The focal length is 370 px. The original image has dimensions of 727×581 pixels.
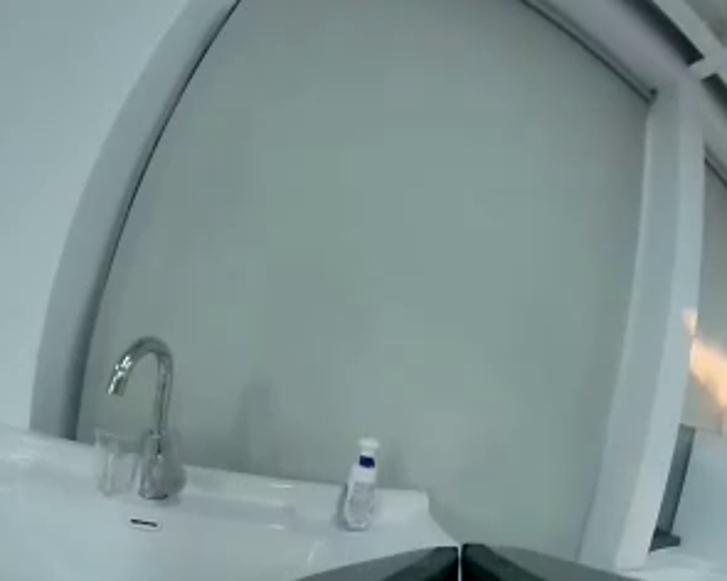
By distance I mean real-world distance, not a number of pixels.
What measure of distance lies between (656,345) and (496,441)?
0.676 m

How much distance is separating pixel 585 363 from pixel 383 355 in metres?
0.690

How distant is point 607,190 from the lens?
3.891 ft

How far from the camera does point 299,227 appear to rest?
88.1 cm

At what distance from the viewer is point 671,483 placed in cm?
132.0

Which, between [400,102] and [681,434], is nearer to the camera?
[400,102]

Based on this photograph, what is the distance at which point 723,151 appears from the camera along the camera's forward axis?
57.25 inches

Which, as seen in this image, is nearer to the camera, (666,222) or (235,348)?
(235,348)

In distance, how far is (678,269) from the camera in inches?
41.12

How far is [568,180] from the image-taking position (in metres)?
1.130

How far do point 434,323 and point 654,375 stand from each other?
0.796 m

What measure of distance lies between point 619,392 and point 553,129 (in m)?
0.955

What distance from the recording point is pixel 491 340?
0.960 m

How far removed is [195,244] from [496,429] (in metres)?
0.874

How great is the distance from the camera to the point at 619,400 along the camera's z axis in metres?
1.042

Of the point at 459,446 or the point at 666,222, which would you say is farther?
the point at 666,222

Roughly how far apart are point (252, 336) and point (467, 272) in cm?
55.6

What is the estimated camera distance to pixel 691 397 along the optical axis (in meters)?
1.215

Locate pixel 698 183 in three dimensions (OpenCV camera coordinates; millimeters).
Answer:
(1334, -533, 1168)

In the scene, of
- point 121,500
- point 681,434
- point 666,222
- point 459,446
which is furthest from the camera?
point 681,434

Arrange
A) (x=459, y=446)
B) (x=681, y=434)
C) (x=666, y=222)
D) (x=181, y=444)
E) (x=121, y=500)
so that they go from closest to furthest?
(x=121, y=500), (x=181, y=444), (x=459, y=446), (x=666, y=222), (x=681, y=434)

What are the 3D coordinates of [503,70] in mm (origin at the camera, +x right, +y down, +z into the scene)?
(420, -750, 1129)

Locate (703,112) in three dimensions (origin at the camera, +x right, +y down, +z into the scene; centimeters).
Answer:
(158.3, -100.9, 134.0)
